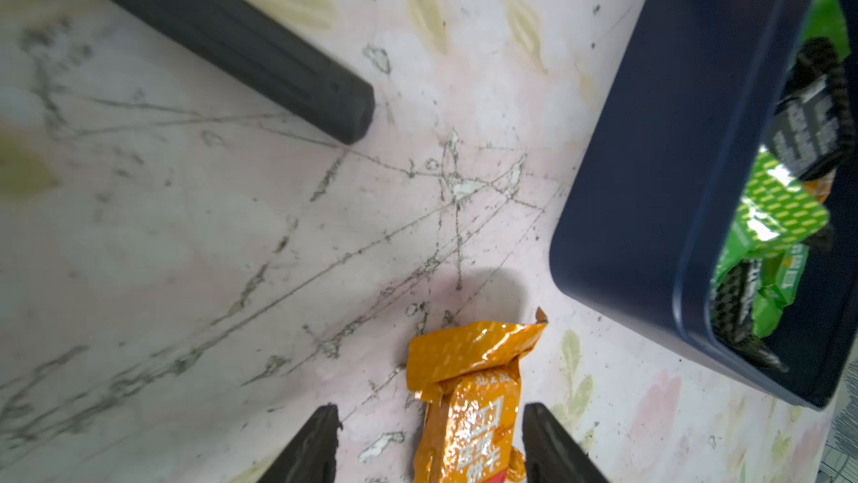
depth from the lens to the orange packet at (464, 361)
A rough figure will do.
Along the camera's viewing axis, the orange packet at (464, 361) is 11cm out.

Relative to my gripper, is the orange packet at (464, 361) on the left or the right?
To bring the tool in line with the orange packet at (464, 361), nudge it right.

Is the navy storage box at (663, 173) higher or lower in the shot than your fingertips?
The navy storage box at (663, 173) is higher in the shot.

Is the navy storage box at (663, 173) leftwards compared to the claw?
Nope

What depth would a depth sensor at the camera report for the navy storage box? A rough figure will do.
The photo places the navy storage box at a depth of 12cm.

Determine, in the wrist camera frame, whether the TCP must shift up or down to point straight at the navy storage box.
Aiming the end effector at the navy storage box requires, in the camera image, a move up.

